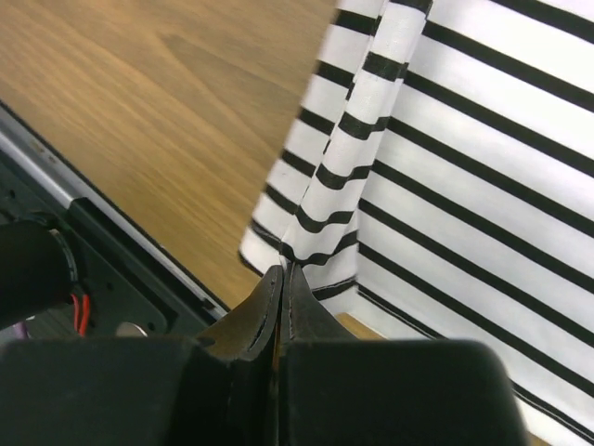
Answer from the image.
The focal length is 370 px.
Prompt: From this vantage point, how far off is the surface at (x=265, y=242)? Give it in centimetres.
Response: Around 19.0 centimetres.

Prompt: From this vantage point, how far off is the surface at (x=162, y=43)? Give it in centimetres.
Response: Around 18.8 centimetres.

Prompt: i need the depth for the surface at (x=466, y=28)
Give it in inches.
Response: 5.2 inches, roughly.

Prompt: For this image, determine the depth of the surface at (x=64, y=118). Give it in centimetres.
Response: Roughly 23.0 centimetres from the viewpoint.

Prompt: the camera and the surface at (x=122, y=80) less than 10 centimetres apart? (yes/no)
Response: No.

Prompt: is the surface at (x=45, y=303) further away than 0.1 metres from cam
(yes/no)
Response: Yes.

